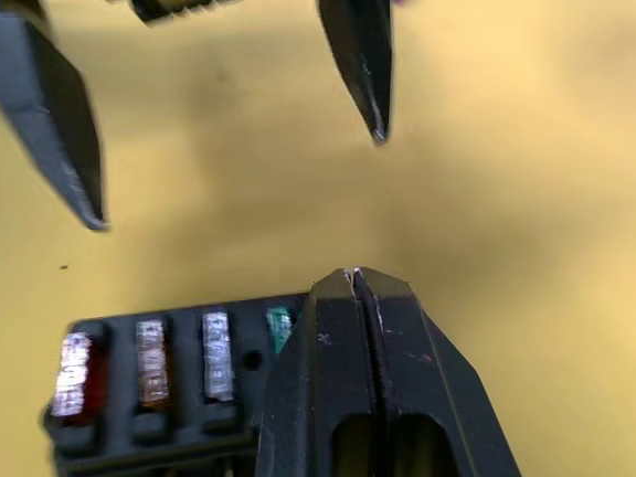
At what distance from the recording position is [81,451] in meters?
0.088

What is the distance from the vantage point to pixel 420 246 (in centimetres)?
14.1

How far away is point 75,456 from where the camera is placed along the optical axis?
0.291 ft

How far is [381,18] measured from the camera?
0.110 metres

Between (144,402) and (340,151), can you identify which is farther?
(340,151)

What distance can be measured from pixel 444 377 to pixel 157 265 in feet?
0.320

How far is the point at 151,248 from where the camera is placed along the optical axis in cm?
13.6

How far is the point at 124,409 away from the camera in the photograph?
9.4 centimetres

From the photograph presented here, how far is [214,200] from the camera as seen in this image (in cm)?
14.9

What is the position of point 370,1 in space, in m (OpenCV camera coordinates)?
(0.013, -0.059, 0.110)

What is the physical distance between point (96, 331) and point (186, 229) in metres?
0.048

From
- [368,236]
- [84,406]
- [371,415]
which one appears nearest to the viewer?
[371,415]

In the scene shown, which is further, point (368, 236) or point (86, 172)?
point (368, 236)

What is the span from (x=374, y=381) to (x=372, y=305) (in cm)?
1.6

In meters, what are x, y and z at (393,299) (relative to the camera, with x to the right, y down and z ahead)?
(0.013, 0.011, 0.077)

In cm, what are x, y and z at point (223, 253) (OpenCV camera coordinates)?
(-3.0, 0.5, 13.7)

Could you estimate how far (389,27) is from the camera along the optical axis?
111 mm

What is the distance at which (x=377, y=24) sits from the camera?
0.361 ft

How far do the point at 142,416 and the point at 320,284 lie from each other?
0.047 meters

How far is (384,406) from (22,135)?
0.091 meters

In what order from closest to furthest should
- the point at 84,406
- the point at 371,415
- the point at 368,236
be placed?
the point at 371,415 < the point at 84,406 < the point at 368,236

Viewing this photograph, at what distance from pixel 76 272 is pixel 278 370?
0.091 m

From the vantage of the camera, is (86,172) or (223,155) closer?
(86,172)
